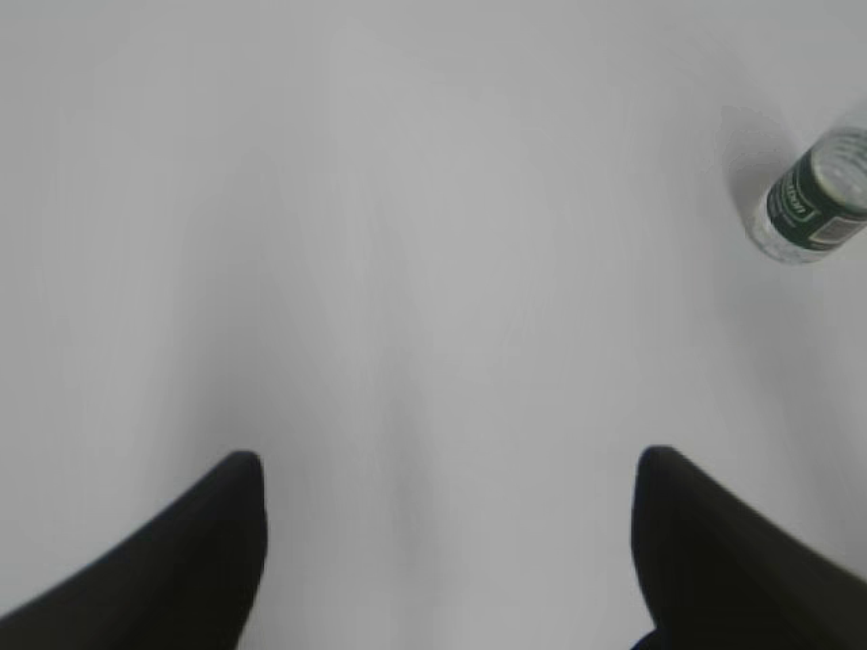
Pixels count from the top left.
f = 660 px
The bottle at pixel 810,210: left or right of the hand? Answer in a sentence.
Relative to my fingers, the bottle at pixel 810,210 is on my right.
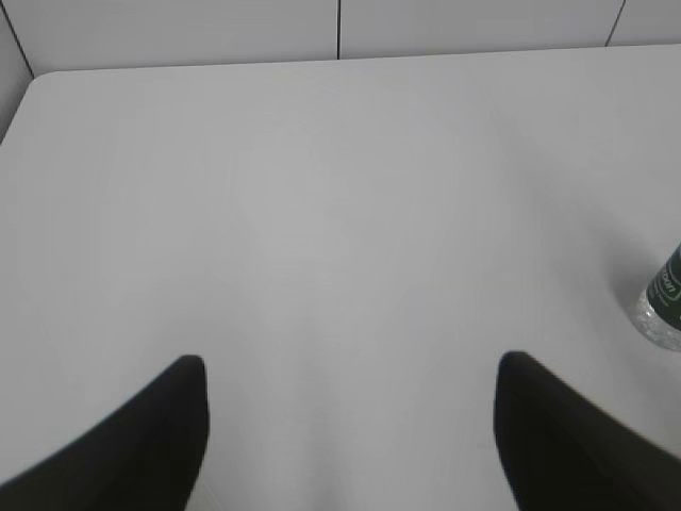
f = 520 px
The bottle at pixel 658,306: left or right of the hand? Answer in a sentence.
Relative to my fingers, the bottle at pixel 658,306 is on my right.
